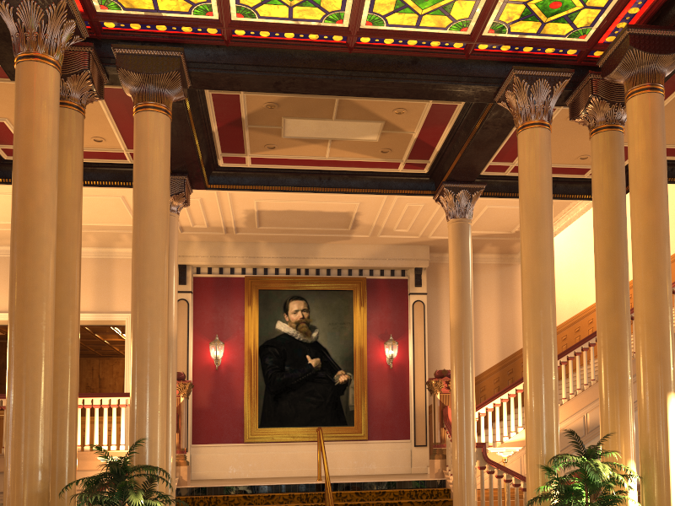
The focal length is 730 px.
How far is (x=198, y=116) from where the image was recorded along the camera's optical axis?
9.60m

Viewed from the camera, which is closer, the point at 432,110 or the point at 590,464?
the point at 590,464

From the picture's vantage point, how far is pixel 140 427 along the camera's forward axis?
22.4 feet

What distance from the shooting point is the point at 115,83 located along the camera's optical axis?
8352 mm

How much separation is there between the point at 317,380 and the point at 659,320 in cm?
931

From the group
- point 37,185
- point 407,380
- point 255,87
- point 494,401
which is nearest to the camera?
point 37,185

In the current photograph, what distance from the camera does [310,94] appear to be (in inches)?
363

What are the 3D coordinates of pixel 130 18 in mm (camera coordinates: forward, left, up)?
(7722, 1993, 2173)

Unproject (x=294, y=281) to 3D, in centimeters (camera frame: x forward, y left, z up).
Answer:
(1559, 90, -60)

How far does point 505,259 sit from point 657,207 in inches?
374

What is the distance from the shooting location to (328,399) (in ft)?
49.3

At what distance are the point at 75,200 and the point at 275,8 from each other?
2620 millimetres

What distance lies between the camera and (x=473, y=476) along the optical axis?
10.1m

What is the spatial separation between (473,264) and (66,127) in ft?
34.5

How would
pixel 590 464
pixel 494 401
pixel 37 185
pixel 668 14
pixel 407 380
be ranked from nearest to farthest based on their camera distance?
pixel 590 464
pixel 37 185
pixel 668 14
pixel 494 401
pixel 407 380

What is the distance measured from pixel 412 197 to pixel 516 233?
3096 mm

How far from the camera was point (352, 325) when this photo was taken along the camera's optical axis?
50.8ft

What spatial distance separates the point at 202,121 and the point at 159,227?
8.93ft

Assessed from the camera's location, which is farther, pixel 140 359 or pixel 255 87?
pixel 255 87

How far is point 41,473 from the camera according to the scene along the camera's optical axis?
5936 millimetres

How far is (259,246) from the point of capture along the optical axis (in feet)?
50.5

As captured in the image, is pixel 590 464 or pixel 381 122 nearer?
pixel 590 464

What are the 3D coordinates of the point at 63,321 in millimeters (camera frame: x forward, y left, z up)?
(7054, 2556, -656)
